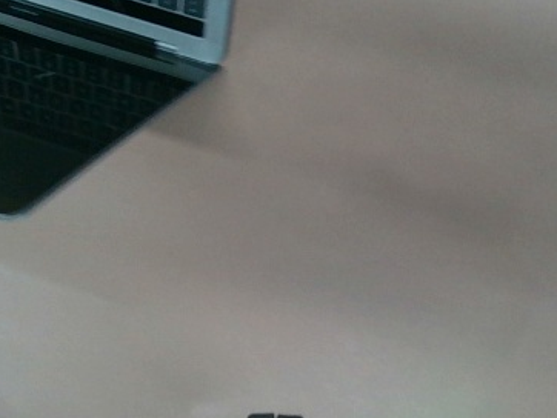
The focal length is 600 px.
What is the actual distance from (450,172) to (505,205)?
4.4cm

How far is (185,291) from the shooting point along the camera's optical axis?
1.755ft

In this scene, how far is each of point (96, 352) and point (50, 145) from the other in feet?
1.23

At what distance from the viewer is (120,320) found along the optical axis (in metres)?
0.58

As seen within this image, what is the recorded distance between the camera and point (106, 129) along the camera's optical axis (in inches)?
12.62

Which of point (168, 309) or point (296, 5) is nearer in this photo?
point (296, 5)

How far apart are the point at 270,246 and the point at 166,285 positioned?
11.7 centimetres

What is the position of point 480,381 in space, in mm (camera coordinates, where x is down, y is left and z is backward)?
(143, -168, -477)

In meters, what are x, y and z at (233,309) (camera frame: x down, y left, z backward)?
(0.089, 0.040, -0.528)

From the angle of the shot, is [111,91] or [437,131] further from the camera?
[437,131]

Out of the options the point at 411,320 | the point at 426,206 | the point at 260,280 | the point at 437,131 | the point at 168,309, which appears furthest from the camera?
the point at 168,309

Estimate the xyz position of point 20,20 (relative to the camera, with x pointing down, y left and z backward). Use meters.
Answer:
(-0.131, 0.178, -0.430)

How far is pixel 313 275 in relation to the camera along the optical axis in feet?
1.57

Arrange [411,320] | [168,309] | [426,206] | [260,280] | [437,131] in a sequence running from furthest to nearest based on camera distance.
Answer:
1. [168,309]
2. [260,280]
3. [411,320]
4. [426,206]
5. [437,131]

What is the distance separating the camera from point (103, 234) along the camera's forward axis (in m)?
0.54

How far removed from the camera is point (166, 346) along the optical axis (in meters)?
0.58

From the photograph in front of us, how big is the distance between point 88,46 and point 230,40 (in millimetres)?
94

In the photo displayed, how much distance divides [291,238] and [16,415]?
1.587ft

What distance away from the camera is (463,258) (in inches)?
16.85

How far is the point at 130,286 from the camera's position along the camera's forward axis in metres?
0.56

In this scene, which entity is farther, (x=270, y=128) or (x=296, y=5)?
(x=270, y=128)

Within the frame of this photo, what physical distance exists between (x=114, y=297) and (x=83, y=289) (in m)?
0.03

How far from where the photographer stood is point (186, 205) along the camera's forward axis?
19.24 inches
